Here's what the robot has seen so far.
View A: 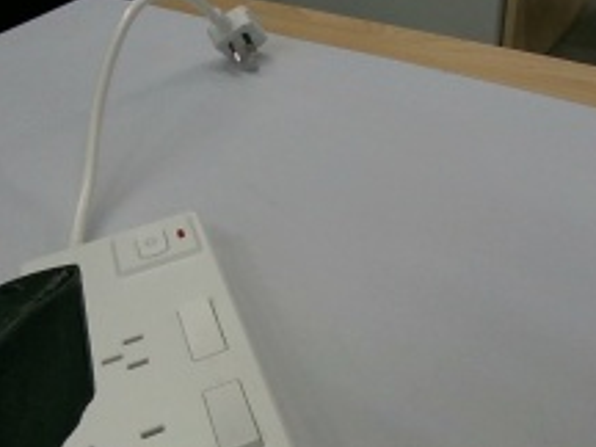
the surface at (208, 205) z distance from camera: 334 millimetres
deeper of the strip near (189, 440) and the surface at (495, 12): the surface at (495, 12)
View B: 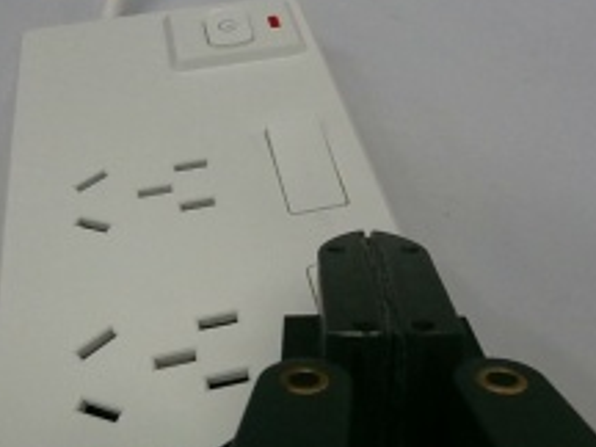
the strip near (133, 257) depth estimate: 126 millimetres
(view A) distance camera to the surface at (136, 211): 338 millimetres
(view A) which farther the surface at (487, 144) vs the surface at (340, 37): the surface at (340, 37)
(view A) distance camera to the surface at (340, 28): 532 millimetres
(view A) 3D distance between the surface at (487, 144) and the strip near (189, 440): 241 millimetres
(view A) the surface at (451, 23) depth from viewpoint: 1457 millimetres
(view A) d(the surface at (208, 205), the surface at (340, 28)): 270 millimetres
